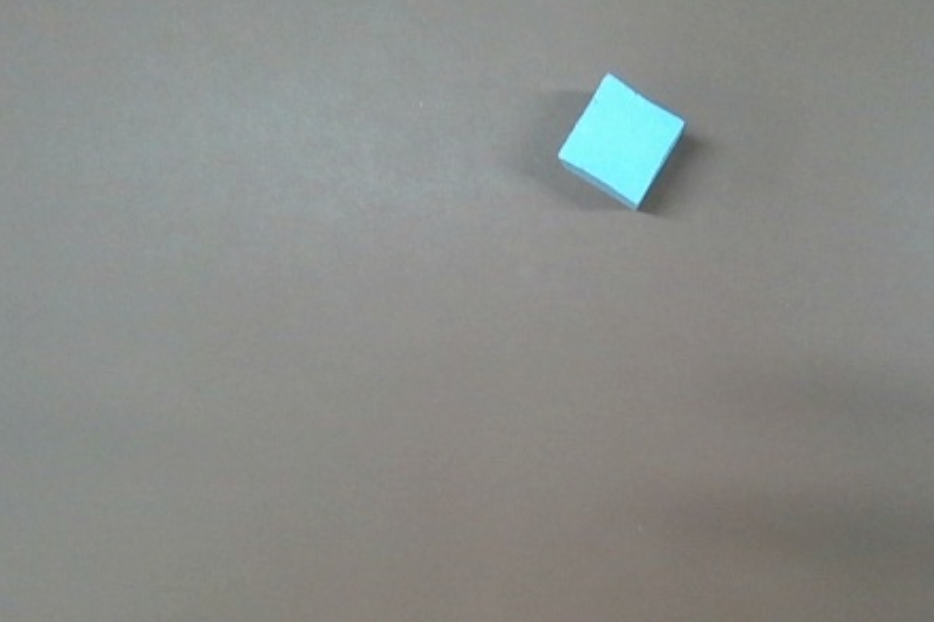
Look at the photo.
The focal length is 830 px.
> How broad is the blue block in inches? Number only.
2.4
